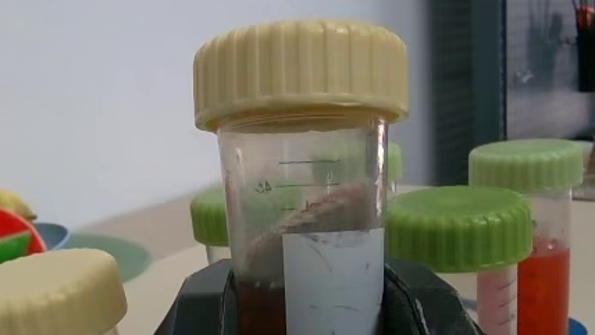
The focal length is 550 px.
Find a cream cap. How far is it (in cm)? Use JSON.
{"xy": [299, 71], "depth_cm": 7.2}
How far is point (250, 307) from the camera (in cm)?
8.2
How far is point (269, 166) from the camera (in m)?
0.079
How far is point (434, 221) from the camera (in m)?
0.126
